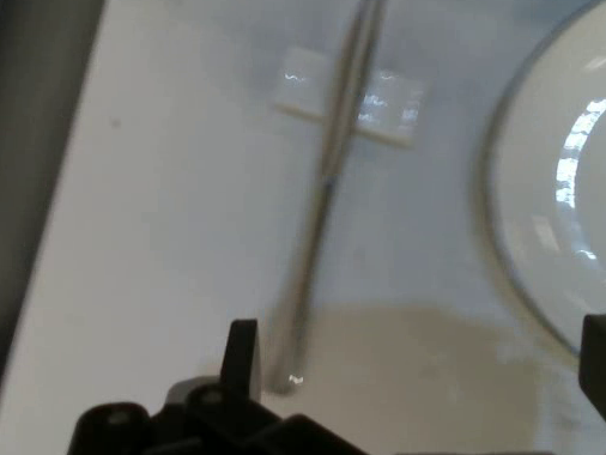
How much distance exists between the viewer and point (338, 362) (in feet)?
1.214

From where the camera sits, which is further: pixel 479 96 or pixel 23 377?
pixel 23 377

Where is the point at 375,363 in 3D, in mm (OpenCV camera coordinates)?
(36, 68, 365)

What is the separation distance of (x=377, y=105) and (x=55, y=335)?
22.7cm

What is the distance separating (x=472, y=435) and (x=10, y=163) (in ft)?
1.332

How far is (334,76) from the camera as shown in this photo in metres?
0.363

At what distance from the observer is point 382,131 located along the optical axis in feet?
1.161

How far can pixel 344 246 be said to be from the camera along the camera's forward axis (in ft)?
1.221

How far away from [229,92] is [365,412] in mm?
183

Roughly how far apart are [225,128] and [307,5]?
0.079 meters

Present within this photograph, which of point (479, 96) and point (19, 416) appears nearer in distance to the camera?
point (479, 96)

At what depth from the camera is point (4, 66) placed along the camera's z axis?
532mm

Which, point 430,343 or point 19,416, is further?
point 19,416

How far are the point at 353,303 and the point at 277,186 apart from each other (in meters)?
0.074

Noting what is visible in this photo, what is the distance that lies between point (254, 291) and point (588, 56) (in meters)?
0.197

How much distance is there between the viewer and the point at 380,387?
36.3 cm

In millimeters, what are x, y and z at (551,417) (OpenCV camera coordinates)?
(114, 87, 340)

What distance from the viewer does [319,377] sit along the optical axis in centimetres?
37.3

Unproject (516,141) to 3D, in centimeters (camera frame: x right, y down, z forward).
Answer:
(9.7, -3.9, 33.4)

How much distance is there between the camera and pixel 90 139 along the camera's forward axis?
418 mm

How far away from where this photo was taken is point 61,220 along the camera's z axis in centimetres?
42.1
